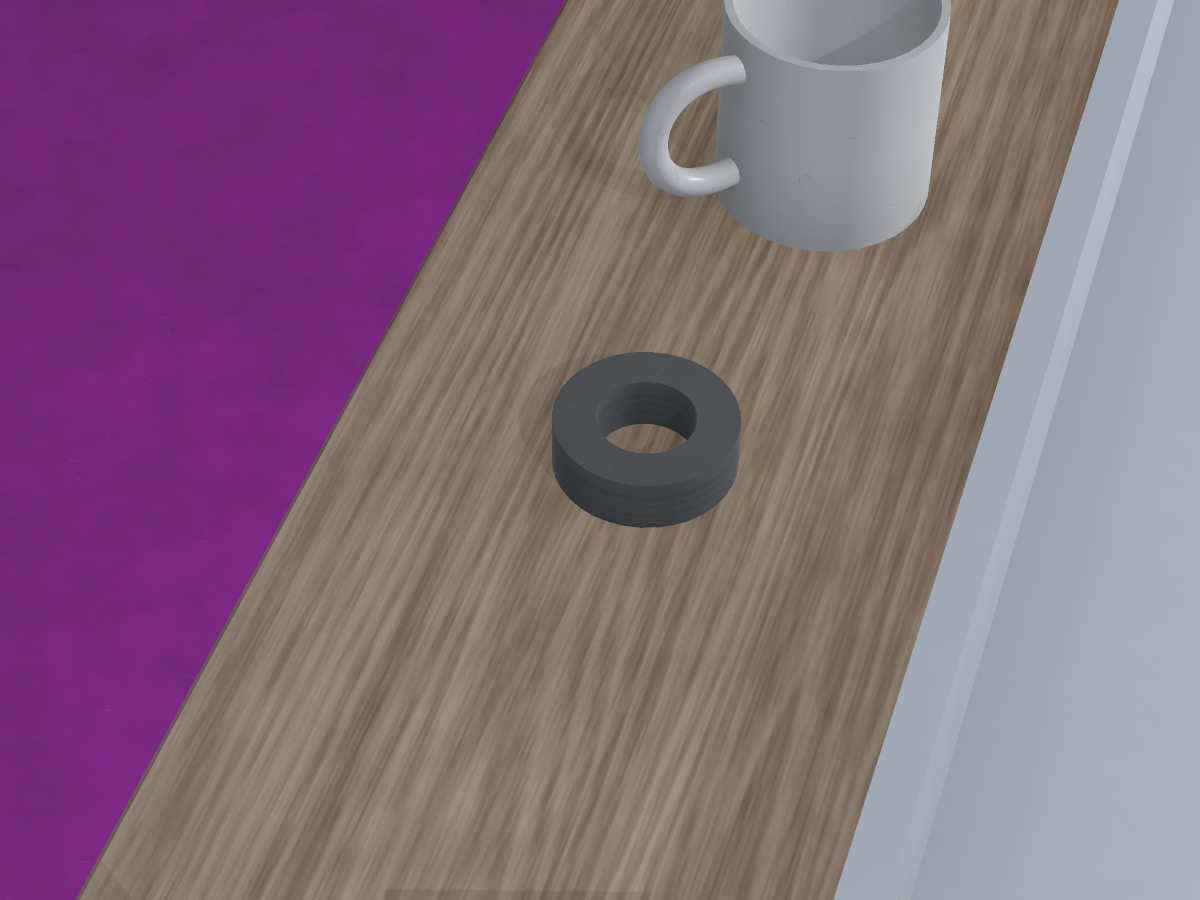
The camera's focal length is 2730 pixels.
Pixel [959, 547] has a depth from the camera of 74.7 centimeters.
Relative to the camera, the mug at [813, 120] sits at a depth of 90.4 centimeters.
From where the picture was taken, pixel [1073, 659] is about 81.3 centimeters away.
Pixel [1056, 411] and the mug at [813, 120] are 12.5 centimeters apart.
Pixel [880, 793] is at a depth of 68.8 centimeters.
